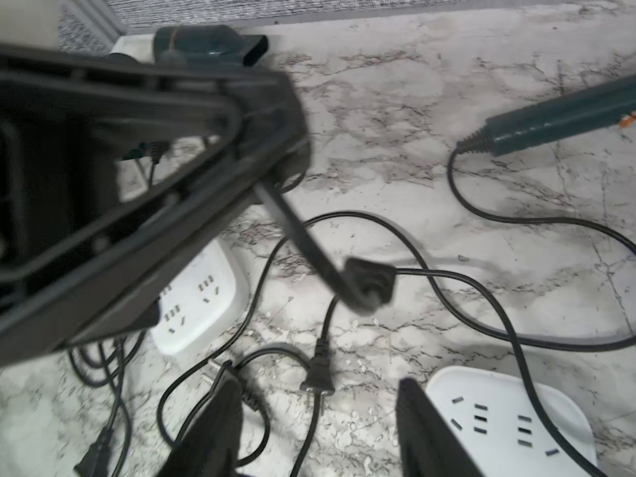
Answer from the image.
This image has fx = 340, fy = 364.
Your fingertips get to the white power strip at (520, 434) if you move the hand 0.126 m right, 0.127 m down and 0.071 m forward.
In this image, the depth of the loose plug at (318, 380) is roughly 0.279 m.
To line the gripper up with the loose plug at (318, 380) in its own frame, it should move 0.003 m left and 0.154 m down.
